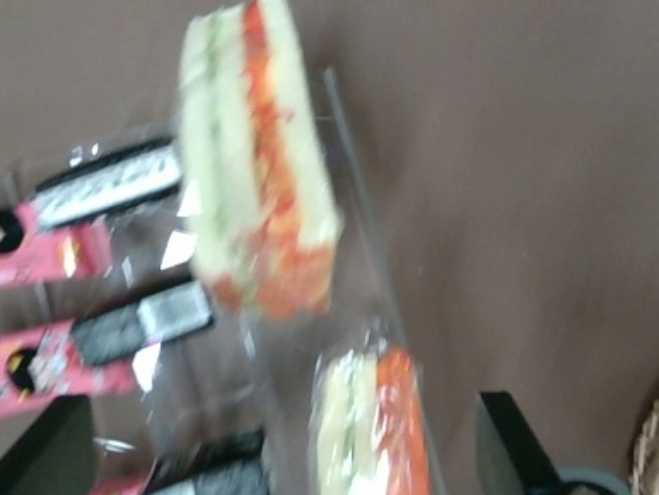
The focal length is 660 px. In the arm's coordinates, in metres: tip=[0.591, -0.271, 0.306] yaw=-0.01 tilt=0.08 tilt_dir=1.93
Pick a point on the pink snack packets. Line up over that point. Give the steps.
Pink snack packets: at (11, 251)
Where the gripper would land: (319, 286)
Error right in the image: about -0.200 m
Error up in the image: about -0.004 m
Image right, in the arm's axes = (cos(yaw), sin(yaw)) = (cos(-0.01), sin(-0.01)) = (1.000, -0.010)
Image up, in the arm's axes = (-sin(yaw), cos(yaw)) = (0.010, 1.000)
Move = error right * image right + error up * image up = -0.200 * (1.000, -0.010) + (-0.004) * (0.010, 1.000) = (-0.200, -0.002) m
New position = tip + move = (0.591, -0.271) + (-0.200, -0.002) = (0.391, -0.273) m
Length of the move = sqrt((-0.200)^2 + (-0.002)^2) = 0.200 m
Lined up to begin with (within 0.02 m)? 0.200 >= 0.02, so no
